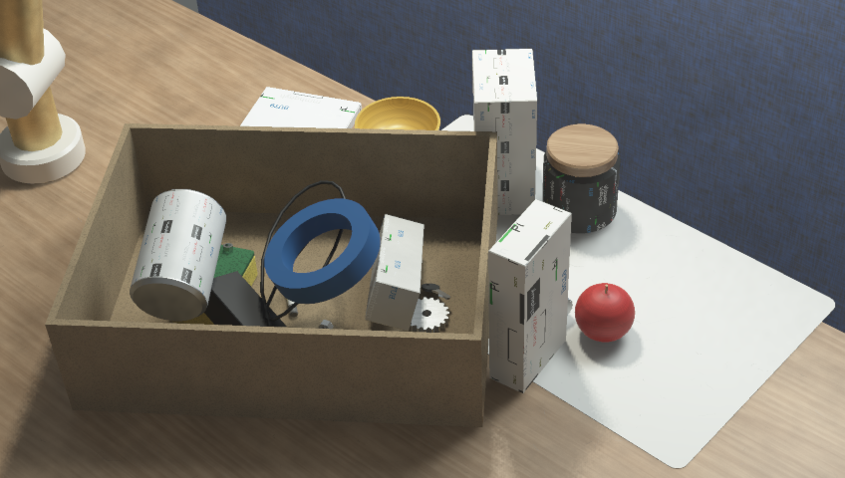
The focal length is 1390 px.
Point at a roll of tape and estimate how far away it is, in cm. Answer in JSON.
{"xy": [336, 271], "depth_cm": 130.2}
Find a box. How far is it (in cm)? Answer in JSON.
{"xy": [528, 295], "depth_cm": 126.3}
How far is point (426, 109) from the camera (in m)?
1.642
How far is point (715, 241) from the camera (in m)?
1.494
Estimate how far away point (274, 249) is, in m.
1.361
